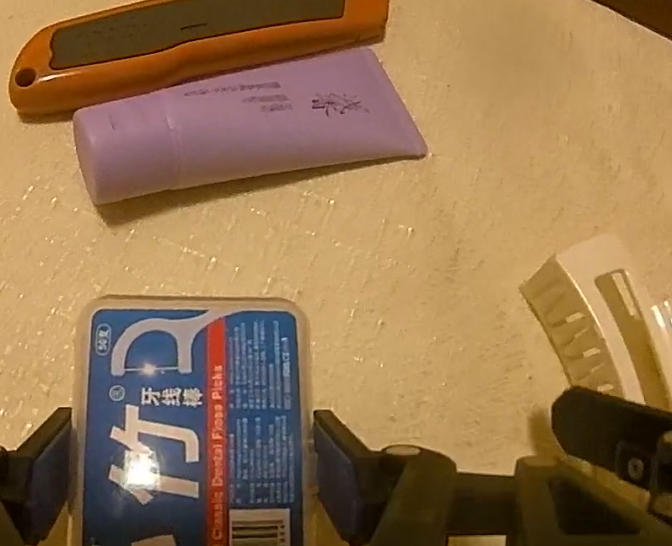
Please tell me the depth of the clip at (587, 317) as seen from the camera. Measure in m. 0.176 m
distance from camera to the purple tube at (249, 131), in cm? 17.4 cm
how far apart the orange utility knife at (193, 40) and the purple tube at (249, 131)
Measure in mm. 42 mm
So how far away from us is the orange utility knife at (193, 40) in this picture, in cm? 18.8 cm
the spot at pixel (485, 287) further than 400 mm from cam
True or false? false
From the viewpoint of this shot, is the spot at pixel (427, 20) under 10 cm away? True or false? false
